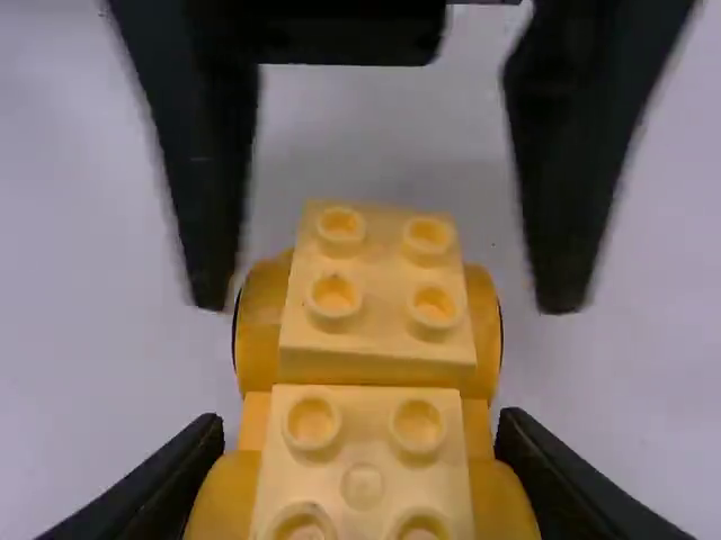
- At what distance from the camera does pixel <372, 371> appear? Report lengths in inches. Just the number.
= 2.9
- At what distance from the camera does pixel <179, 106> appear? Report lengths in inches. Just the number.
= 2.9
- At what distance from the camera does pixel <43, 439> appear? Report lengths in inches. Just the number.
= 4.3
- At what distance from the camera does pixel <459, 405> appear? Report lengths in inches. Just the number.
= 2.9
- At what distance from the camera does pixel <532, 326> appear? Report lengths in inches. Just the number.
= 5.1
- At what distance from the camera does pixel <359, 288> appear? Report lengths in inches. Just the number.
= 3.0
